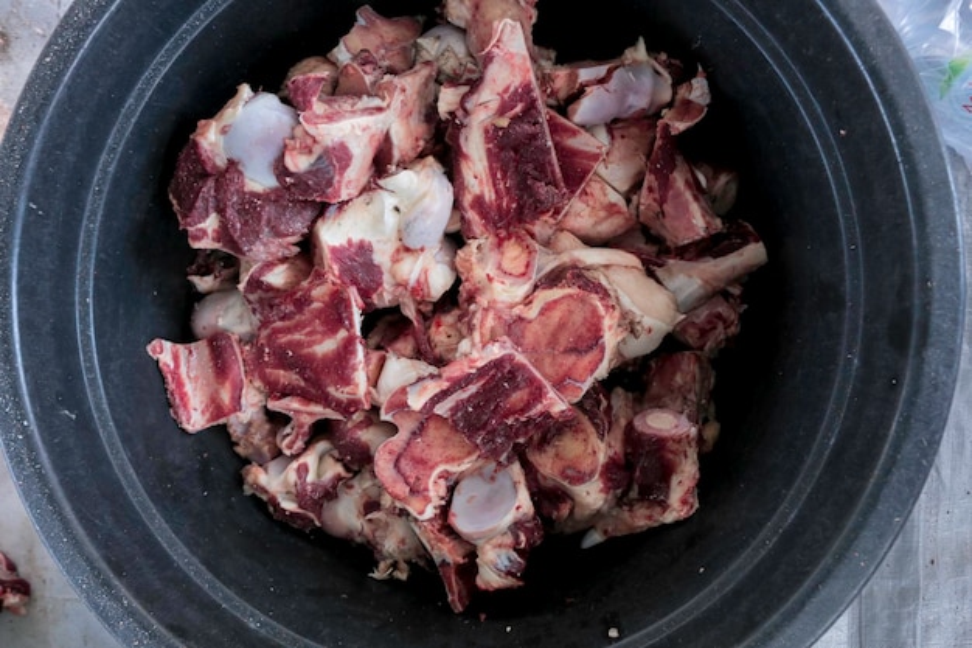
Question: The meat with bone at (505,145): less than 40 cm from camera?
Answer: Nope

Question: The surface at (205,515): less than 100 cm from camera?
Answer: Yep

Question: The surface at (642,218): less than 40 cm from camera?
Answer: Nope

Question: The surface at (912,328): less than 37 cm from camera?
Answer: Nope

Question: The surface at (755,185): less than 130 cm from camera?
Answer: Yep

